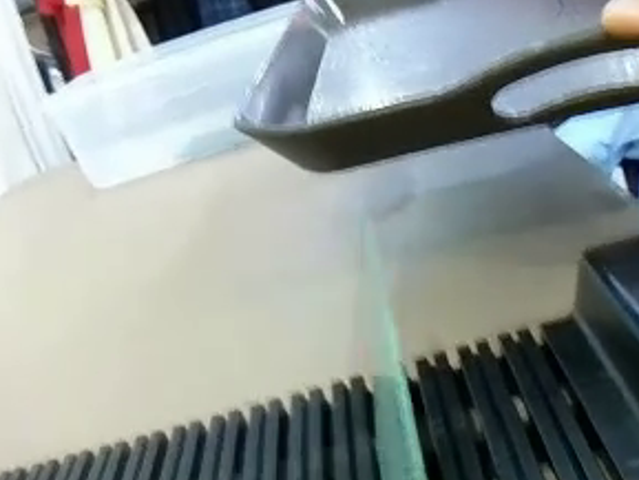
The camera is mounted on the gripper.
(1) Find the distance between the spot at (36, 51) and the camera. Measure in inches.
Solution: roughly 90.9 in
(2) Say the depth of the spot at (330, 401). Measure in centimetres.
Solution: roughly 30.7 cm
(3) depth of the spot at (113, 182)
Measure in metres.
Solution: roughly 0.806 m
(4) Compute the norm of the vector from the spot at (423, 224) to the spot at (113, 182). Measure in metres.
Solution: roughly 0.451 m
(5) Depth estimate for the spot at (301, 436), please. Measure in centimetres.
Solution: roughly 26.3 cm
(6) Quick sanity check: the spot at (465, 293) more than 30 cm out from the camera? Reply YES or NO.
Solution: YES
